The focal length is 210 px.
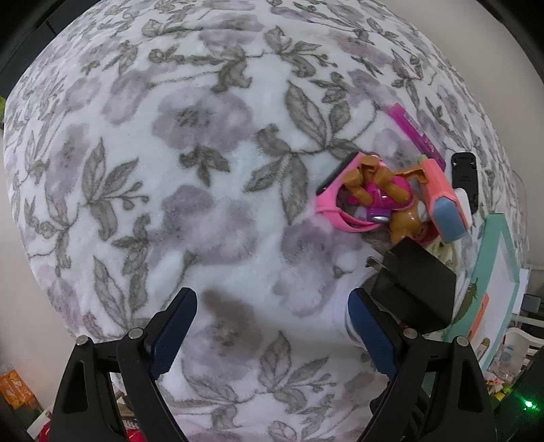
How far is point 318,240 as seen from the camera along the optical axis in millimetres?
134

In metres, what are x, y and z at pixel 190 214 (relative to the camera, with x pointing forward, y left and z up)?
(0.122, 0.049, 0.012)

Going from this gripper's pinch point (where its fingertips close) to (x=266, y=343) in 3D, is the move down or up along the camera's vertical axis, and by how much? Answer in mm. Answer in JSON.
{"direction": "down", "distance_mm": 40}

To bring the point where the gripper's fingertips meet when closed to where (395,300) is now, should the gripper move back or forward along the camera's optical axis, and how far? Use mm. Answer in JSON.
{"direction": "back", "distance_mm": 32}

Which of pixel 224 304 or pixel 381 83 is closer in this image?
pixel 224 304

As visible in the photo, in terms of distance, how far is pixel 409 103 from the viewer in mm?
151

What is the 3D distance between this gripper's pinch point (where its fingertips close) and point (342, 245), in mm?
56

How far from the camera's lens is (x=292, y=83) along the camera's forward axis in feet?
0.434

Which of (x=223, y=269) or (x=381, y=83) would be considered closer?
(x=223, y=269)

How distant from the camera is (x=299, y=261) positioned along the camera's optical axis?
0.132 metres

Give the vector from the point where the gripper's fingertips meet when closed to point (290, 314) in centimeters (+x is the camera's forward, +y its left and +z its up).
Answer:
(0.0, -1.3, -1.9)

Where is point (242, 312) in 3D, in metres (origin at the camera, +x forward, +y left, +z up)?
(0.126, 0.018, -0.050)

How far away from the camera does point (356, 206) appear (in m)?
0.137

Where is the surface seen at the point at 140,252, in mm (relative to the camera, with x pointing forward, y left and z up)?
(117, 85, -12)

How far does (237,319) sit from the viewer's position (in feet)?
0.413

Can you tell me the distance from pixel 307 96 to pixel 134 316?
0.674 feet

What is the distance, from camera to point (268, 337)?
12.9 cm

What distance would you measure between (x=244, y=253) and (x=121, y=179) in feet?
0.334

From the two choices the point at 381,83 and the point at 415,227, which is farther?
the point at 381,83

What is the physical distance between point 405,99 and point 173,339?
272 millimetres

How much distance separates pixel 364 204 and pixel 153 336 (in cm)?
13.2

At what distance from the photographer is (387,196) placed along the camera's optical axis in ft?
0.365

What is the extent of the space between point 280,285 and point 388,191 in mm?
87

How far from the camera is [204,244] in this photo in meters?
0.124

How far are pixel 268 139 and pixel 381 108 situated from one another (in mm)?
114
